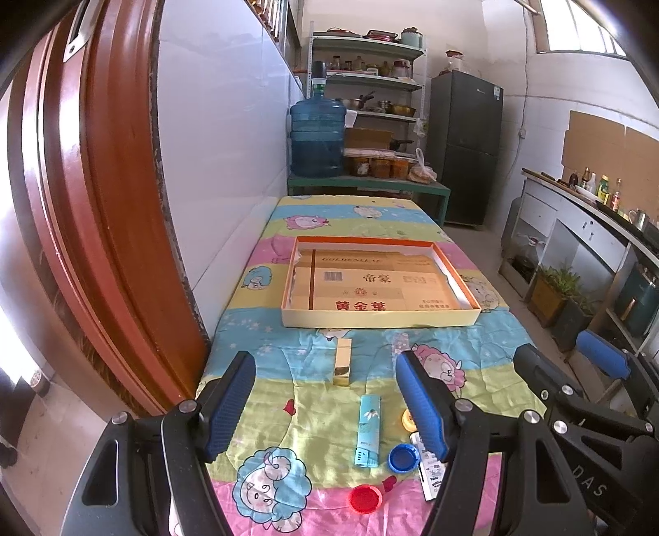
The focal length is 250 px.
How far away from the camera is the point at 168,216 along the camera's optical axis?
0.720 feet

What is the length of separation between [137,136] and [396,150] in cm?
235.5

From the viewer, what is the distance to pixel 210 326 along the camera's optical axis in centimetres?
33.2

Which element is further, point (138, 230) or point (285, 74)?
point (285, 74)

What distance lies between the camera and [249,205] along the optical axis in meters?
0.514

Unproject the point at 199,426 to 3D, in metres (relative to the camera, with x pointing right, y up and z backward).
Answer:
(-0.041, -0.045, -0.066)

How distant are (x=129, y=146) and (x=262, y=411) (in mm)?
288

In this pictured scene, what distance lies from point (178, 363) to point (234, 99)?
1.417 ft

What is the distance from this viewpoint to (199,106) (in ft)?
0.760

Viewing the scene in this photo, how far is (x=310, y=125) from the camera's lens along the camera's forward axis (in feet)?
3.232

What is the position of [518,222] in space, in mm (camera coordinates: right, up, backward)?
(1251, 424, -1258)

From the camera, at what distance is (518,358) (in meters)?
0.110

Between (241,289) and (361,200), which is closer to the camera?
(241,289)

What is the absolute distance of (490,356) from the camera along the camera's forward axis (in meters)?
0.303

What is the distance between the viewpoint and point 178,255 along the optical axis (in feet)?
0.817

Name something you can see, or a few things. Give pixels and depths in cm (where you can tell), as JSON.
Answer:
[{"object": "teal lighter", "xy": [368, 431], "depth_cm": 22.1}, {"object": "fridge", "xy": [466, 149], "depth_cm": 170.9}, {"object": "gold box", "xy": [343, 363], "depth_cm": 28.4}, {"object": "water jug", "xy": [317, 140]}, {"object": "red door", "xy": [91, 206]}, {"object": "cartoon-sheep quilt", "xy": [371, 215], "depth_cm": 73.2}]

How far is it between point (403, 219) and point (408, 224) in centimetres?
3.2

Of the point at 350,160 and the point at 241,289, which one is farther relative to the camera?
the point at 350,160
